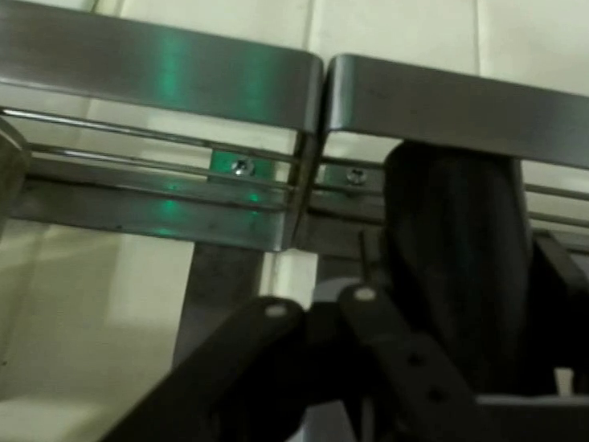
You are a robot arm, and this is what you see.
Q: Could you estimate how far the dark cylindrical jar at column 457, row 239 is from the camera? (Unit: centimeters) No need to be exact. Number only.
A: 14
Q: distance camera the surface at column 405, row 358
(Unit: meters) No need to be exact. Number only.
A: 0.10
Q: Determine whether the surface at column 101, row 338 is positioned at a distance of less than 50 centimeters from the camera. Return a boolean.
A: True
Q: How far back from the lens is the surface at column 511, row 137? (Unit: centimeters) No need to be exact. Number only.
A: 15
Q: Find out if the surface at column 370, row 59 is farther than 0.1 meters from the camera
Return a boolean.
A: True
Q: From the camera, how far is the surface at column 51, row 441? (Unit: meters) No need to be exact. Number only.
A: 0.19
